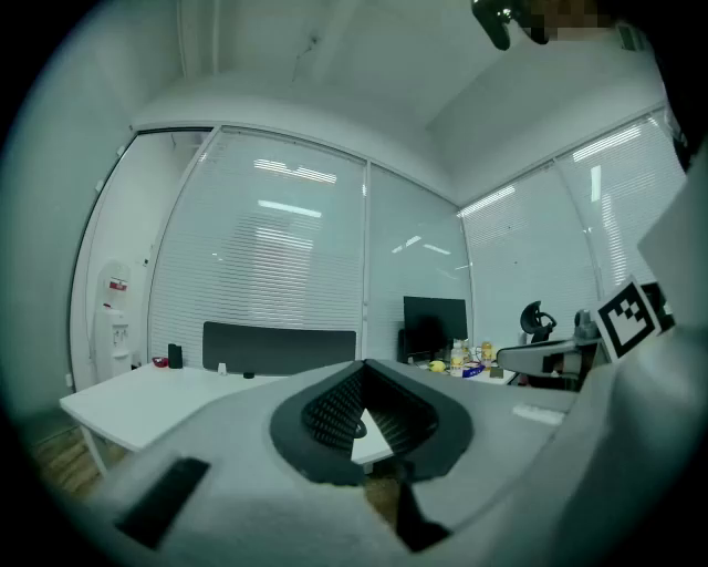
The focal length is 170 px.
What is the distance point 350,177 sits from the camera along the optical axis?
1127mm

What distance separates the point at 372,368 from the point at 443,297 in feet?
4.63

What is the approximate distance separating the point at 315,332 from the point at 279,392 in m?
0.81

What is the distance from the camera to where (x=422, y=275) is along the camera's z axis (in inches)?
48.86

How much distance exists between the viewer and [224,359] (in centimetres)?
62.1

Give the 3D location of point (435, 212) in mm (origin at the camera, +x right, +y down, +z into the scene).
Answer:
(760, -644, 1455)

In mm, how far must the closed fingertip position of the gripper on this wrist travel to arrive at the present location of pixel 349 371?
24

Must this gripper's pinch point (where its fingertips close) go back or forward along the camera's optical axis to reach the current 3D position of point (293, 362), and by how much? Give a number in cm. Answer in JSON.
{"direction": "forward", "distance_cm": 64.2}

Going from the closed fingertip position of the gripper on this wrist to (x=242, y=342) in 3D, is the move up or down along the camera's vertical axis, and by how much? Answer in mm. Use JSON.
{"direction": "down", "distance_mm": 250}

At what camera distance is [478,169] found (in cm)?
141.4

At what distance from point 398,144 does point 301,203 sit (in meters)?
1.30

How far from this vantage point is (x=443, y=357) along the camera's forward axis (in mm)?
1045

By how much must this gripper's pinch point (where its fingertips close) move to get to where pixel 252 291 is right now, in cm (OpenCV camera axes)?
(-52.9, 1.2, 64.9)

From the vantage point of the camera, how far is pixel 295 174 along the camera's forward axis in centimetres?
95.6

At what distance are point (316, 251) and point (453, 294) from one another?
3.959ft

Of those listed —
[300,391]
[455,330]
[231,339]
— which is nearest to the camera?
[300,391]

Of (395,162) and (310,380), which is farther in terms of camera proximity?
(395,162)

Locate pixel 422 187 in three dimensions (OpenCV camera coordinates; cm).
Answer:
(63.6, -88.4, 143.6)

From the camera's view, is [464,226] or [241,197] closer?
[241,197]

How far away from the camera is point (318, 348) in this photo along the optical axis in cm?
81.2

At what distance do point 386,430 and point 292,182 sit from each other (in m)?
1.19

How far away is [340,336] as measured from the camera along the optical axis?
86.9 cm

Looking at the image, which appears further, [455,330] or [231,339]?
[455,330]

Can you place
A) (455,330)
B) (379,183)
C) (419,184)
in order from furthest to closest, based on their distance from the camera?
(419,184) > (379,183) > (455,330)

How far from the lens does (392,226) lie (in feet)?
3.93

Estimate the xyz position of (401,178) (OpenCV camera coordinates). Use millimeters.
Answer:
(403, -904, 1347)

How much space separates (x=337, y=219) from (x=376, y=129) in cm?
122.7
